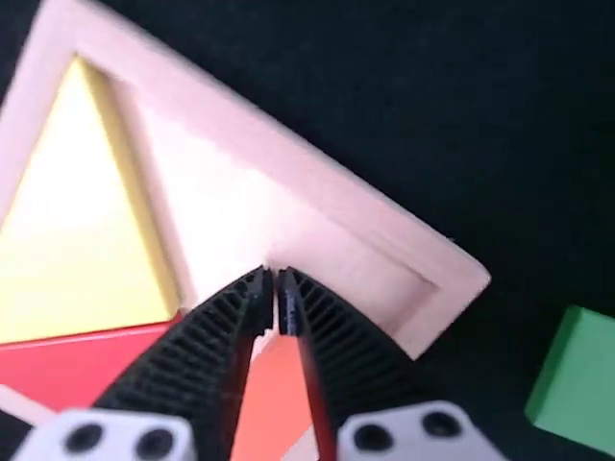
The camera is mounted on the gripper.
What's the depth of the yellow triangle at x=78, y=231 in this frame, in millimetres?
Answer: 120 millimetres
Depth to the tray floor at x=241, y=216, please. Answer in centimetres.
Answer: 12.5 centimetres
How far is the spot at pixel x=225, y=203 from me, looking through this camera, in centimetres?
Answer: 12.4 centimetres
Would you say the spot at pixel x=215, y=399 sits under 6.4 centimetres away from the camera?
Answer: no
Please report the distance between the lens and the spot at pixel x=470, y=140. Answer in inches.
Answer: 4.4 inches
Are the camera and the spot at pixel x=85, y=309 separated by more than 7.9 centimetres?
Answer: yes
